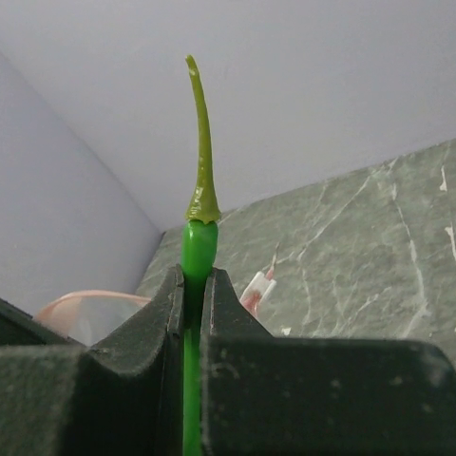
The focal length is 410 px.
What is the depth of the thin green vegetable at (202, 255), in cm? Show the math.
Actual size ≈ 1.1 cm
Edges: (181, 255), (215, 256)
Size in pixels = √((215 - 181)² + (256 - 255)²) = 34 px
Depth = focal length · actual size / size in pixels = 410 · 1.1 / 34 = 13.3 cm
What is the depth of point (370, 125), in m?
0.57
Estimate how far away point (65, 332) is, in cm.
15.3
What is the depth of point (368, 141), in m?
0.58
